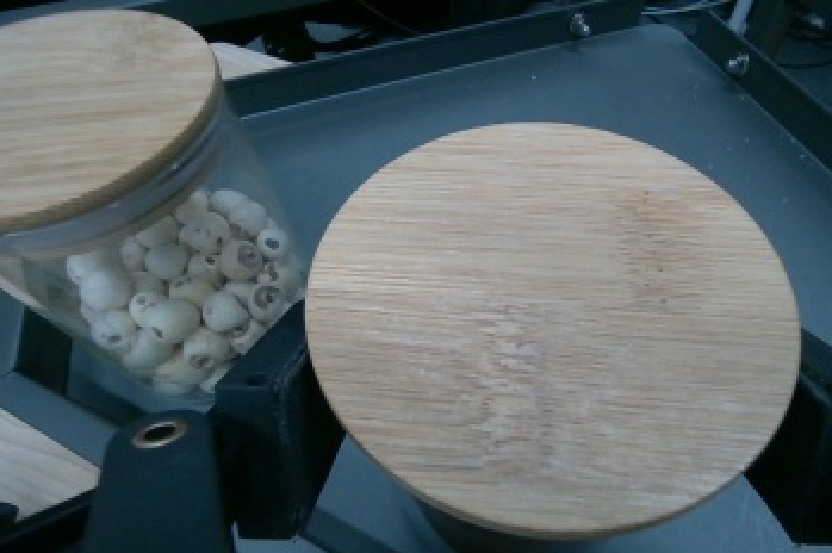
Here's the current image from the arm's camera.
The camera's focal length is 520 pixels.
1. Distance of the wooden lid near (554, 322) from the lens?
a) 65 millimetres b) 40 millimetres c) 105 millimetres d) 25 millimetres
a)
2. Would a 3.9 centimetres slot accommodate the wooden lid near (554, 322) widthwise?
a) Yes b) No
b)
